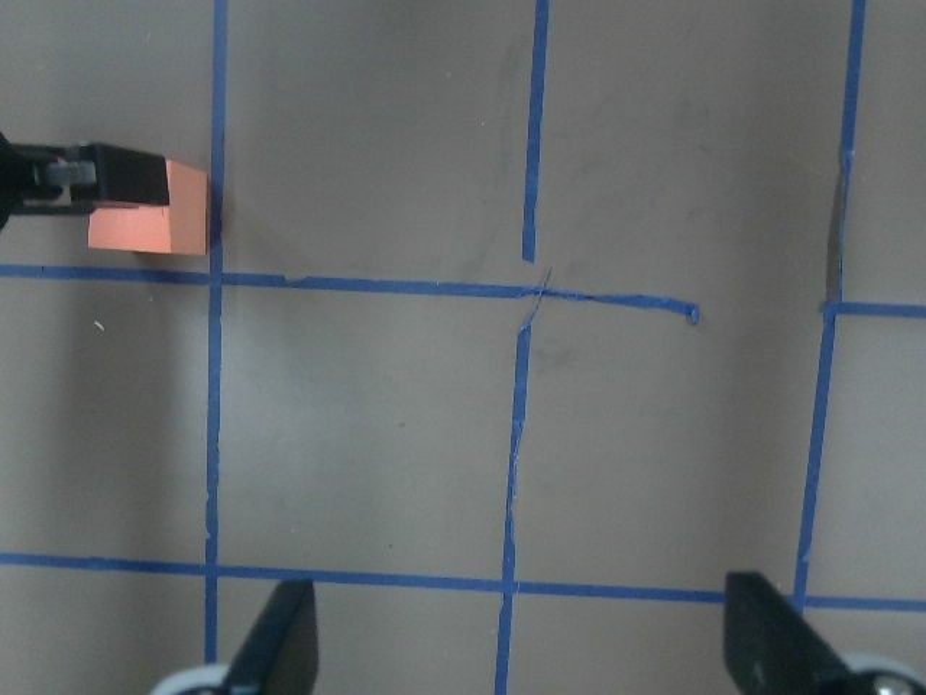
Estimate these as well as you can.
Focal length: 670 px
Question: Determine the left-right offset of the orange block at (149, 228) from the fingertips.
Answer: 23.2 cm to the left

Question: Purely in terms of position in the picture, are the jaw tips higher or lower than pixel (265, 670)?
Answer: higher

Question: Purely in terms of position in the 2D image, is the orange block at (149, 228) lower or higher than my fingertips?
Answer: higher

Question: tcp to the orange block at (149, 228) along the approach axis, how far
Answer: 31.1 cm

